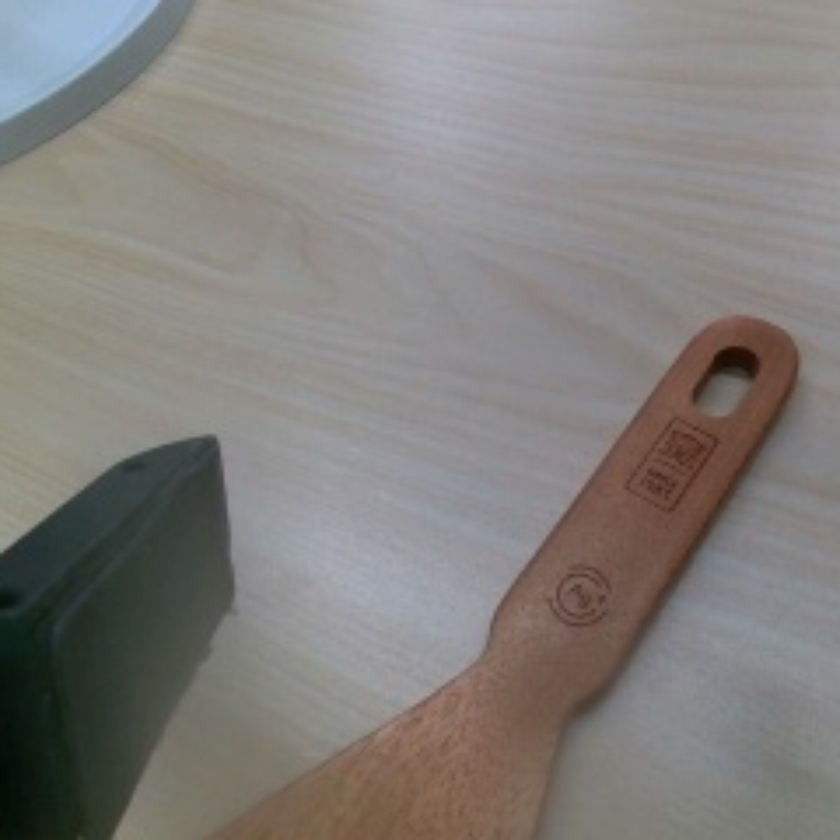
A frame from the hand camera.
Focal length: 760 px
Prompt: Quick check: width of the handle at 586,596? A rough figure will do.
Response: 1 inch

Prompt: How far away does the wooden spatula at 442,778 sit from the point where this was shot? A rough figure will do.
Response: 5 inches

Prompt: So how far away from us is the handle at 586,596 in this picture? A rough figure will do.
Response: 6 inches

